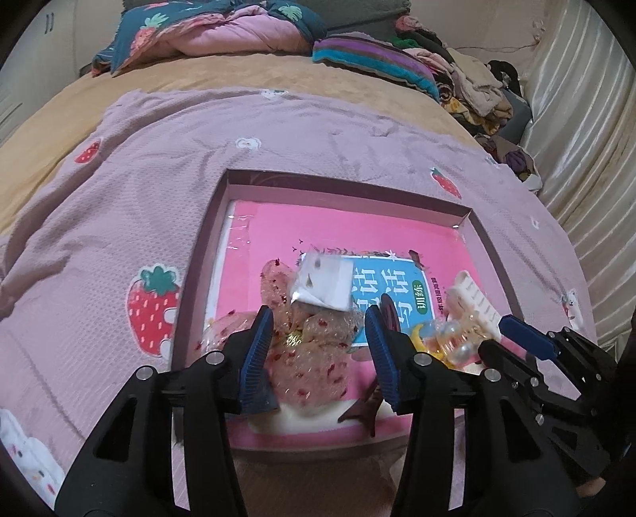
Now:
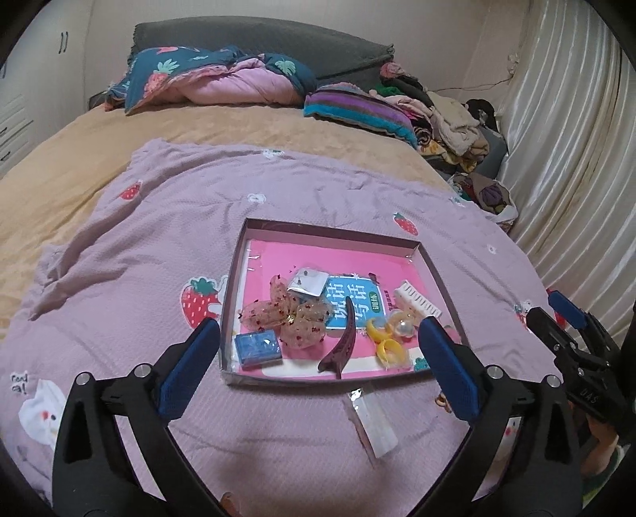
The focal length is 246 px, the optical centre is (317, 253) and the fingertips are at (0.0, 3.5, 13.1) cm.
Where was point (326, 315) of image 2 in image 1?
[353, 332]
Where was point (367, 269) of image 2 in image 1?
[407, 245]
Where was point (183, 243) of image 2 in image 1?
[139, 213]
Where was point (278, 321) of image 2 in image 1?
[271, 347]
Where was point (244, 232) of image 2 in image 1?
[223, 189]
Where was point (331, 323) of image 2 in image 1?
[359, 338]
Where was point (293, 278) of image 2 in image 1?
[300, 267]
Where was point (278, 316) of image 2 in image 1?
[271, 338]
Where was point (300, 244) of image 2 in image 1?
[309, 205]
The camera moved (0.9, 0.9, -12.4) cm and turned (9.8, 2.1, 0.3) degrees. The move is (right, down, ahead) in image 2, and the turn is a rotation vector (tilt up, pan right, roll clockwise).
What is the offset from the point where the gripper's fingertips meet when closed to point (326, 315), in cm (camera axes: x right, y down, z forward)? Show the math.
In image 1: (353, 332)
Lens distortion: small
Without the rotation = (353, 332) rotated by (-9.8, -2.1, -0.3) degrees = (347, 381)
Disparity in y = 381 − 315 = 66 px
Pixels from centre = 381 − 253 = 128 px
Depth = (focal length × move down − pixels from centre × move ahead) / disparity = (246 × 0.9 − 128 × (-12.4)) / 66 = (221.4 − (-1587.2)) / 66 = 1808.6 / 66 = 27.4 cm
Right of the camera = (x − centre x) × depth / focal length = (326 − 317) × 27.4 / 246 = 1.0 cm
Down from the camera = (y − centre y) × depth / focal length = (315 − 253) × 27.4 / 246 = 6.9 cm
From the fingertips = (right, down, depth) − fingertips = (1.0, 6.9, 27.4) − (0.0, 3.5, 13.1) = (1.0, 3.4, 14.3) cm
Between the fingers? no
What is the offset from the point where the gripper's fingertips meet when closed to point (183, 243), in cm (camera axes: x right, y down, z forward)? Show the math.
In image 1: (139, 213)
Lens distortion: too large to triangulate
Estimated depth ≈ 31.1 cm
Right of the camera ≈ -19.1 cm
Down from the camera ≈ -1.3 cm
From the fingertips = (right, down, depth) − fingertips = (-19.1, -1.3, 31.1) − (0.0, 3.5, 13.1) = (-19.1, -4.8, 18.0) cm
Between the fingers? no
